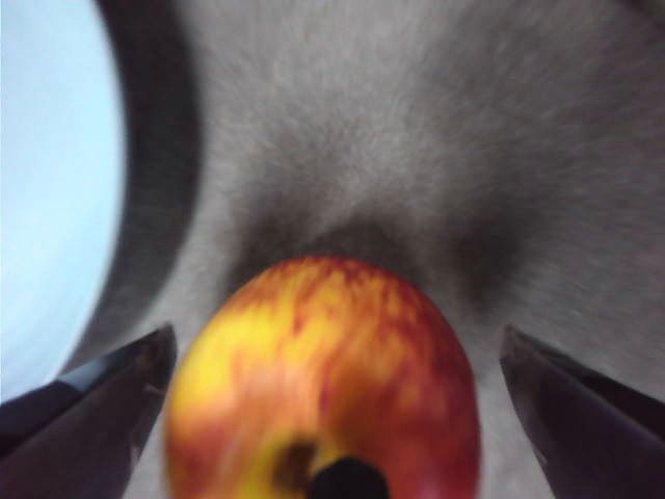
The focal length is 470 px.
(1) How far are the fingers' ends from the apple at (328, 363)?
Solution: 2.0in
